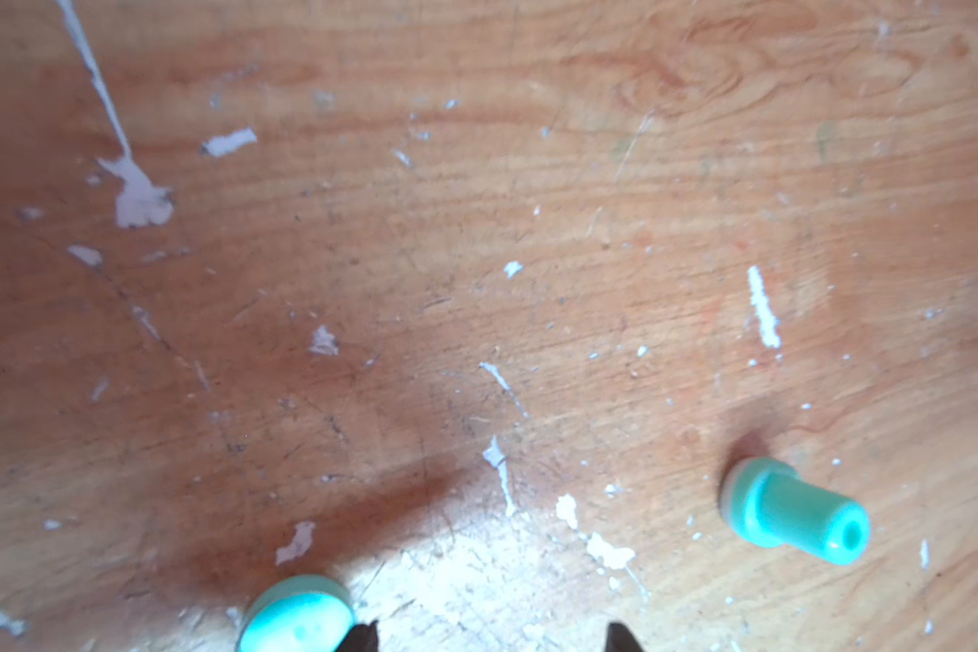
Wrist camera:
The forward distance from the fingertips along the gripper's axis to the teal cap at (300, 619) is 0.5 inches.
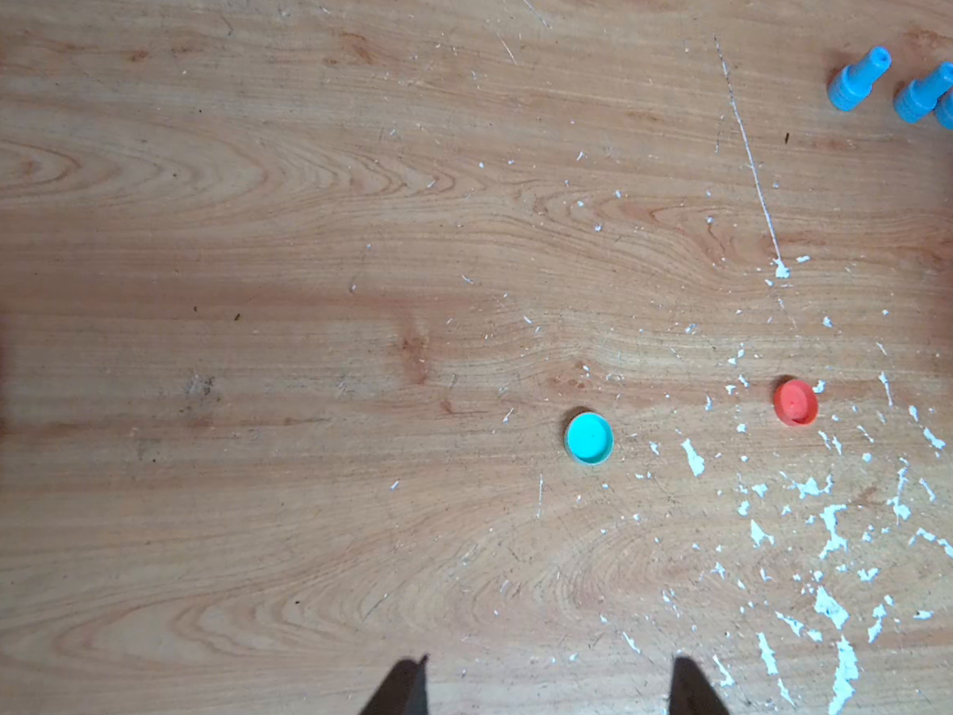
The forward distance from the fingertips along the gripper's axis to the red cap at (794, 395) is 9.2 inches.
